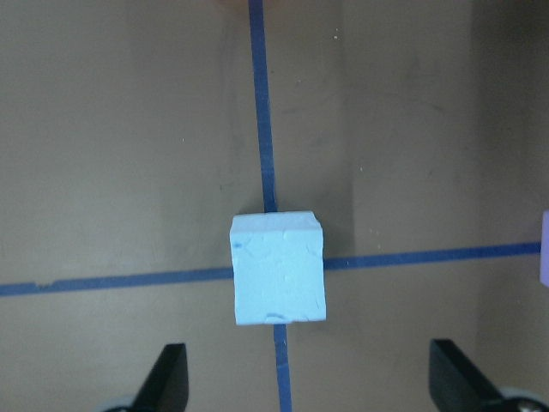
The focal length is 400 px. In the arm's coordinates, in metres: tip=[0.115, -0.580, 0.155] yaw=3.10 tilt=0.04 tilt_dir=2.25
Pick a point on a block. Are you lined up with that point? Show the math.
Block: pixel (275, 246)
Going straight down, the gripper lands at: (291, 275)
Offset right in the image ≈ -0.009 m
Offset up in the image ≈ 0.020 m
Image right, in the arm's axes = (cos(yaw), sin(yaw)) = (cos(3.10), sin(3.10)) = (-0.999, 0.042)
Image up, in the arm's axes = (-sin(yaw), cos(yaw)) = (-0.042, -0.999)
Move = offset right × image right + offset up × image up = -0.009 × (-0.999, 0.042) + 0.020 × (-0.042, -0.999) = (0.008, -0.020) m
New position = tip + move = (0.115, -0.580) + (0.008, -0.020) = (0.123, -0.600) m
Distance to move = √(0.008² + (-0.020)²) = 0.022 m
Lined up (within 0.02 m)? 0.022 ≥ 0.02, so no
